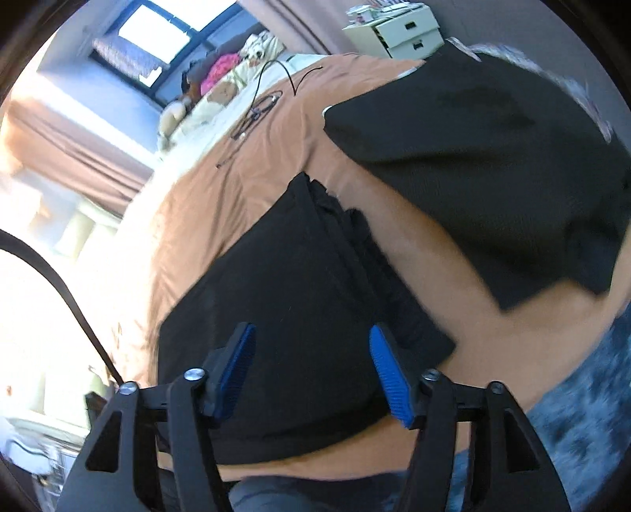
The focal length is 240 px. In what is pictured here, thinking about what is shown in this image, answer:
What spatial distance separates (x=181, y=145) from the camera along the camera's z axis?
138.0 centimetres

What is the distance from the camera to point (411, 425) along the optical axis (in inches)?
2.52

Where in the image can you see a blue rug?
[583, 413]

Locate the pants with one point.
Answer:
(366, 252)

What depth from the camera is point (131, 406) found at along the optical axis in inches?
2.26

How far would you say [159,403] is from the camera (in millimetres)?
67

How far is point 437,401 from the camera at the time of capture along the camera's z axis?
0.214 feet
